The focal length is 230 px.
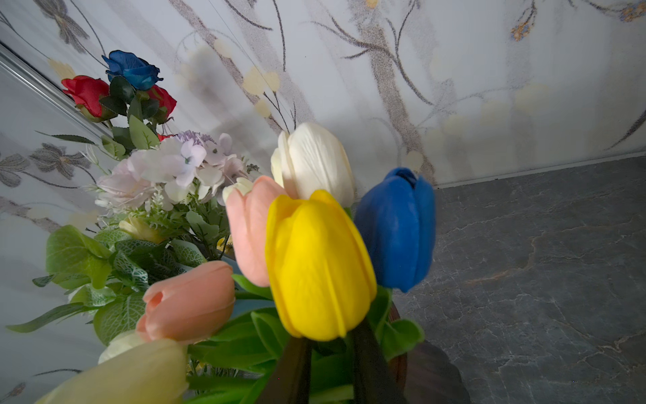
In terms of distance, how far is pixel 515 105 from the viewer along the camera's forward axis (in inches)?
13.55

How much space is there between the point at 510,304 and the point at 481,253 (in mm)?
71

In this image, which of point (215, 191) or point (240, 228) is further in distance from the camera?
point (215, 191)

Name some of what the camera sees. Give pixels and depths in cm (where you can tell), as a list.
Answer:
- white tulip [315, 161]: 10.5 cm
- pink tulip [250, 227]: 9.3 cm
- blue tulip [394, 227]
- yellowish bud [140, 227]: 23.3 cm

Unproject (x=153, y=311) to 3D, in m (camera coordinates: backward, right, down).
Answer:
(-0.105, -0.080, 0.050)

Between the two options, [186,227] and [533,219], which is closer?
[186,227]

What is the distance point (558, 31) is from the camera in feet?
0.909

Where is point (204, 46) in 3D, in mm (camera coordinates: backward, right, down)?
(-428, -232, -262)

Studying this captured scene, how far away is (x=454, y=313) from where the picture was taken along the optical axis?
1.034 feet

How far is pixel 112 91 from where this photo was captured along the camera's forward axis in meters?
0.348

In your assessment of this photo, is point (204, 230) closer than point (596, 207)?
Yes

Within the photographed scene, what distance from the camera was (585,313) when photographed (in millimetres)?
249

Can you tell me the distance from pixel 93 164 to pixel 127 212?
0.684 meters

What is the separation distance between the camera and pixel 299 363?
0.225ft

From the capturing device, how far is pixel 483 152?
0.406m

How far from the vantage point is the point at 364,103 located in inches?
16.31

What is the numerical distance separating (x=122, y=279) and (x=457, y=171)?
0.507 m

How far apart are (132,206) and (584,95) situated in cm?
56.9
